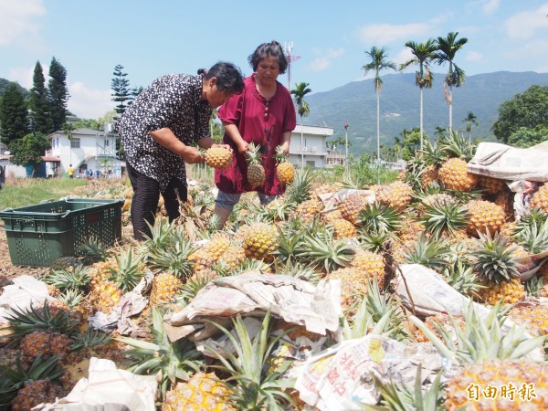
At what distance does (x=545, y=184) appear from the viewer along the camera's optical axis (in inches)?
133

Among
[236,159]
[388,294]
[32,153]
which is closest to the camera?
[388,294]

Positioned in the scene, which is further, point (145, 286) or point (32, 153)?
point (32, 153)

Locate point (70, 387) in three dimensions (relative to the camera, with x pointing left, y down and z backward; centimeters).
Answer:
(117, 105, -231)

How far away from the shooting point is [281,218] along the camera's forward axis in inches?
160

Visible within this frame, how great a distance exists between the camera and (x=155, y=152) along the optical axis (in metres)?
4.26

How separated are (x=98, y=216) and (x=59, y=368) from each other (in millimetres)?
3029

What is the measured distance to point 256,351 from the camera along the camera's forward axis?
186 cm

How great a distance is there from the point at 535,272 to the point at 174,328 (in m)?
2.61

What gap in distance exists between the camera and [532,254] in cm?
286

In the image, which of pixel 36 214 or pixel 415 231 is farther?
pixel 36 214

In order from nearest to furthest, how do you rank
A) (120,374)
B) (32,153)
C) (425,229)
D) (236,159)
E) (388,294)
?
1. (120,374)
2. (388,294)
3. (425,229)
4. (236,159)
5. (32,153)

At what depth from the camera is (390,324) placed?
7.63ft

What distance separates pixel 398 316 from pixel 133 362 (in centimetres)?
162

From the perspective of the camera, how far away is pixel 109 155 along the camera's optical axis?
2621 inches

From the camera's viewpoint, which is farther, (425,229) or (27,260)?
(27,260)

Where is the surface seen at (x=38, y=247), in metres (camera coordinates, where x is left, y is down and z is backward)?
(2.71, 0.48, -4.61)

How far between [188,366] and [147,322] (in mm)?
671

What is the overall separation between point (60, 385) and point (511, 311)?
277 centimetres

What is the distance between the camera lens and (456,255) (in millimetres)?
2980

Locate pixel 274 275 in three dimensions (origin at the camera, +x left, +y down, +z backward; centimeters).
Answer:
(0, 43, -247)

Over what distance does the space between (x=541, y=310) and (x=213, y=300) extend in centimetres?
196

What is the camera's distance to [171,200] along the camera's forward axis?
4.71 meters
